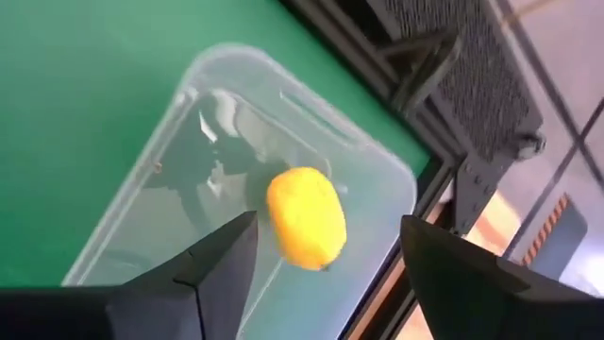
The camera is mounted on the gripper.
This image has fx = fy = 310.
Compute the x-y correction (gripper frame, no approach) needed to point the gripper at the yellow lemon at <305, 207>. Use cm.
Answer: 1.0 centimeters to the left; 2.7 centimeters down.
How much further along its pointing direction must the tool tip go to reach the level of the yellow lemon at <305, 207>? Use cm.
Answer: 6.6 centimeters.
